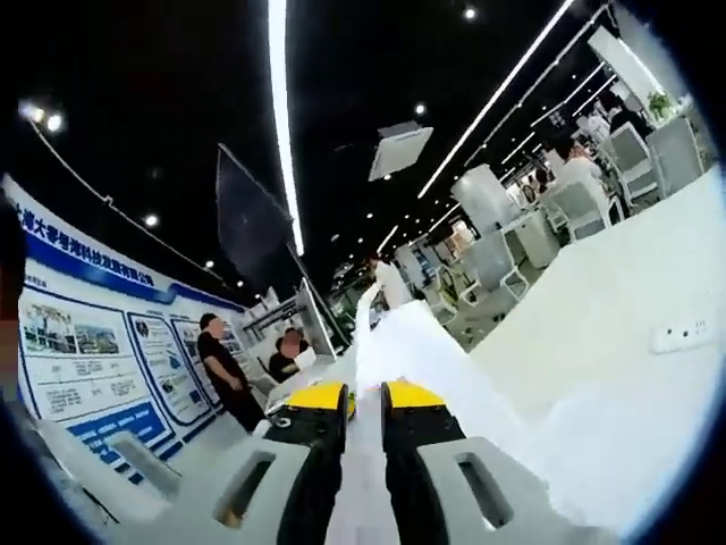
* **closer: the spot at (496, 114) or the spot at (172, 299):** the spot at (172, 299)
* **range delta the spot at (438, 136) minus the spot at (166, 319):** 1.75 m
* **the spot at (529, 399) distance to camera:** 0.25 m
* **front-most of the spot at (194, 315), the spot at (238, 333):** the spot at (194, 315)
* **distance the spot at (529, 399) to the spot at (166, 319):** 2.93 m
